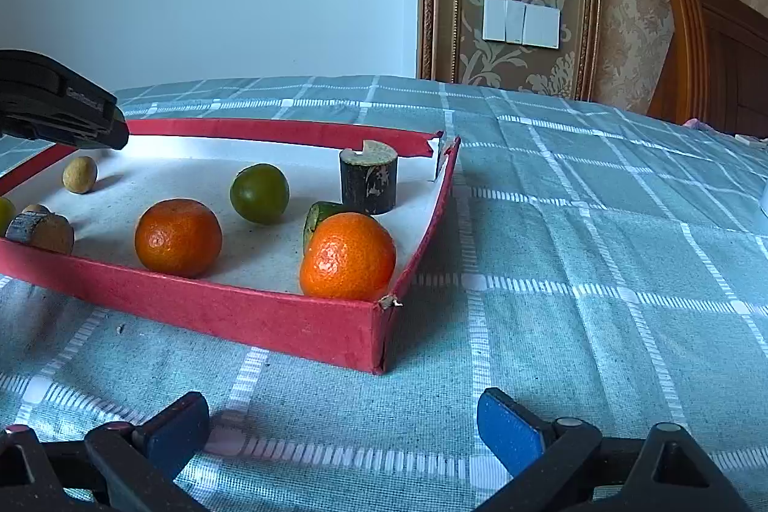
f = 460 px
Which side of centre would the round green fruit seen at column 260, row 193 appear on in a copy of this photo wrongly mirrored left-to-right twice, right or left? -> Left
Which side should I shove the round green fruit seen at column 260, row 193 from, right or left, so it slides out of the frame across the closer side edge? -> Right
